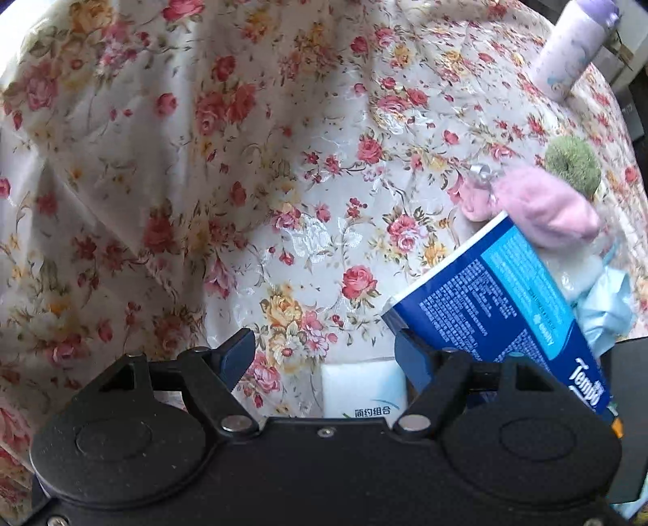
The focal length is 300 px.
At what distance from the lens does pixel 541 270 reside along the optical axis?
14.6 centimetres

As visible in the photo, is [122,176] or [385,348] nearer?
[122,176]

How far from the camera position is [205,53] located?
12.7 cm

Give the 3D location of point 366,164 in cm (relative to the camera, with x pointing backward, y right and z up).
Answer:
(-23.4, 3.2, 8.1)

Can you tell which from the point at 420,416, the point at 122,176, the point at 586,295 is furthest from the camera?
the point at 586,295

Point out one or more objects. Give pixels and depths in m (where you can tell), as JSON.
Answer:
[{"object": "white tissue pack", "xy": [361, 391]}, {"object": "blue Tempo tissue pack", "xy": [502, 300], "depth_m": 0.141}, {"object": "green fuzzy ball", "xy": [573, 164], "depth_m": 0.191}, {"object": "floral cloth", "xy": [243, 182], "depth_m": 0.209}]

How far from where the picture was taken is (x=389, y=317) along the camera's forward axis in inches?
6.83

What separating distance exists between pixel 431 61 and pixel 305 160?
0.20m

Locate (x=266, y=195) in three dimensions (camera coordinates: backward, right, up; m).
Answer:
(-0.228, -0.047, 0.054)

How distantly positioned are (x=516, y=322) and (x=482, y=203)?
3.56 inches

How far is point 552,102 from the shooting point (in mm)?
271

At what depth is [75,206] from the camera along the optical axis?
0.335ft

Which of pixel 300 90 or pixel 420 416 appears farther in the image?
pixel 300 90

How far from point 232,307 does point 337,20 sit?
272mm

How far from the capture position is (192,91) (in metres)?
0.13

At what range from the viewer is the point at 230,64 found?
5.81 inches

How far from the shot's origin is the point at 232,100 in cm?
16.7

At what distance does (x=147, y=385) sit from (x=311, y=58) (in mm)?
268
